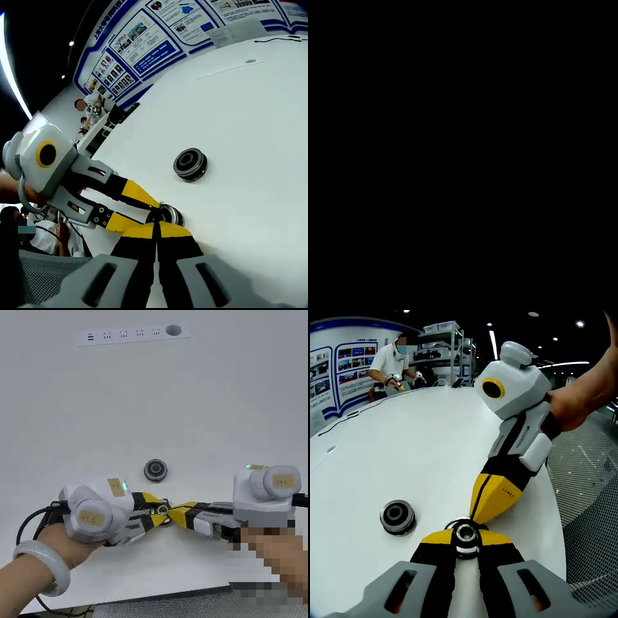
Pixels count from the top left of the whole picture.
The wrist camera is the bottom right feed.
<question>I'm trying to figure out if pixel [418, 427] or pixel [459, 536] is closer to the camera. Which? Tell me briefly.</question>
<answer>pixel [459, 536]</answer>
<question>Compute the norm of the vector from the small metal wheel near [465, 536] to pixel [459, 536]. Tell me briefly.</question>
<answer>About 0.013 m apart.</answer>
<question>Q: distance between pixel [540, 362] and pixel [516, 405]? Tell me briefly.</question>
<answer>Approximately 6.977 m.</answer>
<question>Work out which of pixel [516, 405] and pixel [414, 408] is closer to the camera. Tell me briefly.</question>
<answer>I'd say pixel [516, 405].</answer>
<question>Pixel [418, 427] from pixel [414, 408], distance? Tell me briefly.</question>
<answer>They're about 0.243 m apart.</answer>
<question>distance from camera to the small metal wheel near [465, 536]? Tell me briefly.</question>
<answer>Approximately 0.126 m.</answer>
